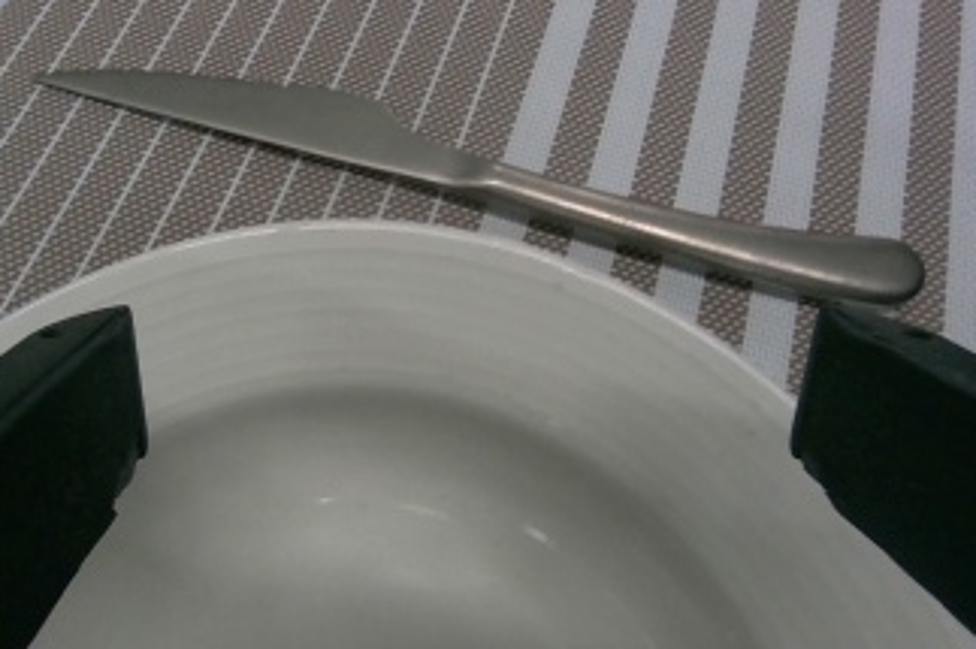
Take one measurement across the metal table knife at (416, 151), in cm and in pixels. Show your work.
Physical size ≈ 21.4 cm
Opposite edges: (108, 69), (919, 286)
Size in the image = √((919 − 108)² + (286 − 69)²) = 840 px
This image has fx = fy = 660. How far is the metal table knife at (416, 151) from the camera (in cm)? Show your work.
Distance from the camera = focal length × physical size ÷ size in the image = 660 × 21.4 ÷ 840 = 16.8 cm
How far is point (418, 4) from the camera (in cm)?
19.1
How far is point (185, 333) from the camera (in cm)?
12.0
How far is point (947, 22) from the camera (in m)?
0.193
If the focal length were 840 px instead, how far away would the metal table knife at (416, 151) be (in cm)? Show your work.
Distance from the camera = focal length × physical size ÷ size in the image = 840 × 21.4 ÷ 840 = 21.4 cm
